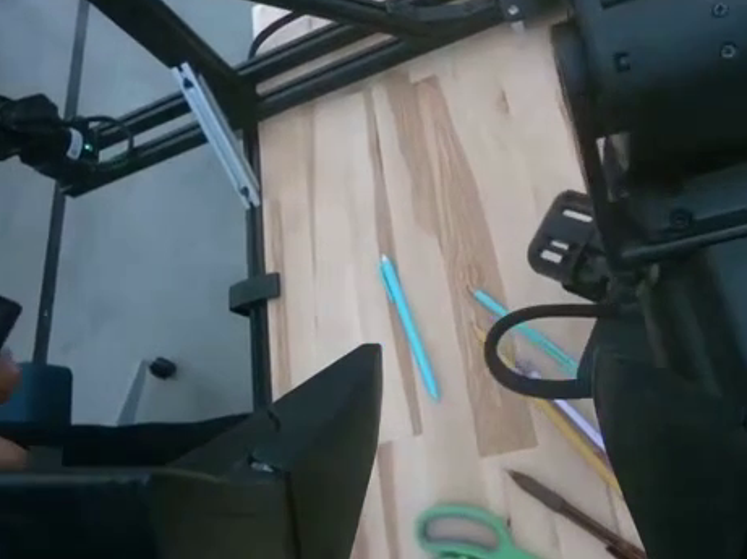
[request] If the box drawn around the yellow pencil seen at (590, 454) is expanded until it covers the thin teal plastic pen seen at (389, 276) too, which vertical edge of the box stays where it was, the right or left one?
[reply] right
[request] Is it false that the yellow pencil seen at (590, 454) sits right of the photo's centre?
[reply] no
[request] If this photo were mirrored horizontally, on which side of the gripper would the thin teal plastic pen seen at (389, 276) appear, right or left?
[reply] right
